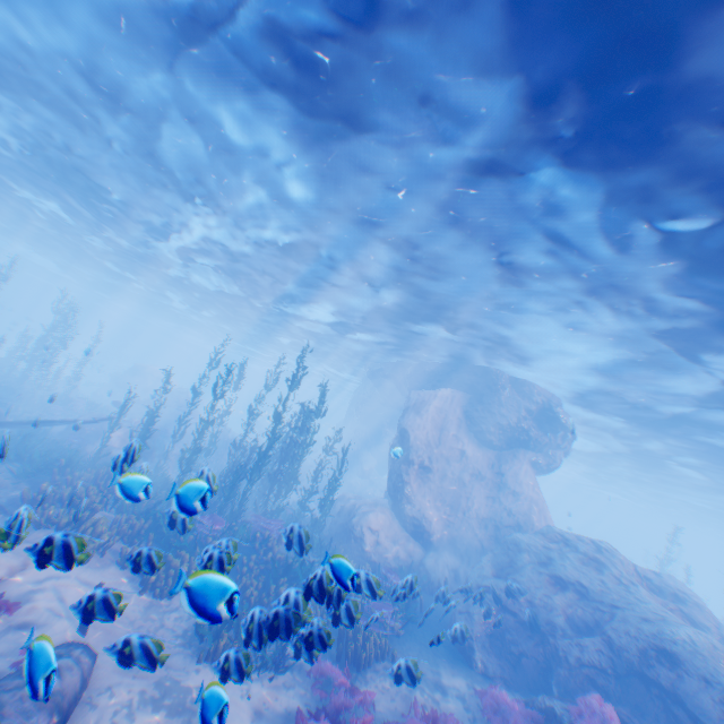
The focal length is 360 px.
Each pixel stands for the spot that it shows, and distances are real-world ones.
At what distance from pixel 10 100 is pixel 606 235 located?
21.1m

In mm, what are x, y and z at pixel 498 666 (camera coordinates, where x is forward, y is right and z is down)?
(10688, 4025, 9001)

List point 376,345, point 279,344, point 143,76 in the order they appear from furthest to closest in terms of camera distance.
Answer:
point 279,344, point 376,345, point 143,76

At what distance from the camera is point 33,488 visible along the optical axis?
13227 millimetres

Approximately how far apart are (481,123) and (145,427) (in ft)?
59.6

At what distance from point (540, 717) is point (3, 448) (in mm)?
12314

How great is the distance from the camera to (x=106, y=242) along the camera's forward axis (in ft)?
89.4

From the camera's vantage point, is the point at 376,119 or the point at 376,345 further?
the point at 376,345

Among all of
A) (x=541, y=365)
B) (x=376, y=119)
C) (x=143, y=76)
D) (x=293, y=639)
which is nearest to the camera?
(x=293, y=639)

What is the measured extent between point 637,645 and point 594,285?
33.2 ft

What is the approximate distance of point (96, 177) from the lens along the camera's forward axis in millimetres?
17172

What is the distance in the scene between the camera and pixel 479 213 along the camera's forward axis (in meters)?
10.2

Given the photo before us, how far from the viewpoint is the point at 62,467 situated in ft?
44.9

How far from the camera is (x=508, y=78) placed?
6.70m

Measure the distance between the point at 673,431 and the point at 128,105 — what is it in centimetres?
2926

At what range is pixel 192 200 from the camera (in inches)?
623

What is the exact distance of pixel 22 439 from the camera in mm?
15734

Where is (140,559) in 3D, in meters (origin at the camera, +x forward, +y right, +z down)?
(5.26, -3.21, 2.87)

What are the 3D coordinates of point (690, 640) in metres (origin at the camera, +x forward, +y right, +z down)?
(9.46, 8.59, 7.29)

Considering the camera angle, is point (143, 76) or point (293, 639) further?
point (143, 76)

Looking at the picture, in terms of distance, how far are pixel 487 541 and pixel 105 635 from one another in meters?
15.4

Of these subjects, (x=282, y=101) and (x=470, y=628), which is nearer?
(x=282, y=101)

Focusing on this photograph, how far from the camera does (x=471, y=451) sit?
64.4 feet
